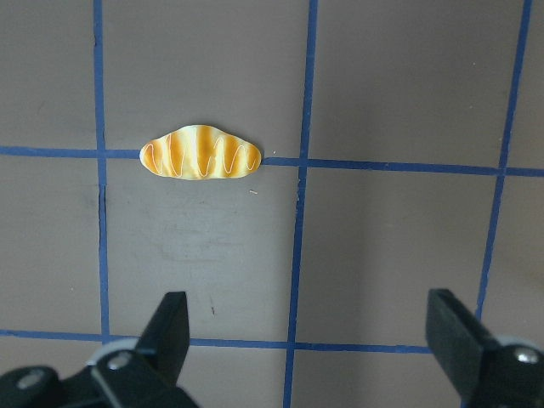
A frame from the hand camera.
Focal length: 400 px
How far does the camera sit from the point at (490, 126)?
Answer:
About 46.4 cm
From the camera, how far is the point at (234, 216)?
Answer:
About 48.2 cm
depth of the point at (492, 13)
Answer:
About 44.2 cm
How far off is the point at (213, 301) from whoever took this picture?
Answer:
About 50.2 cm
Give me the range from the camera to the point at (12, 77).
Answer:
About 45.0 cm
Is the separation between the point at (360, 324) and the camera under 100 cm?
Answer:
Yes
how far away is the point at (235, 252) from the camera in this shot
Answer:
About 49.1 cm
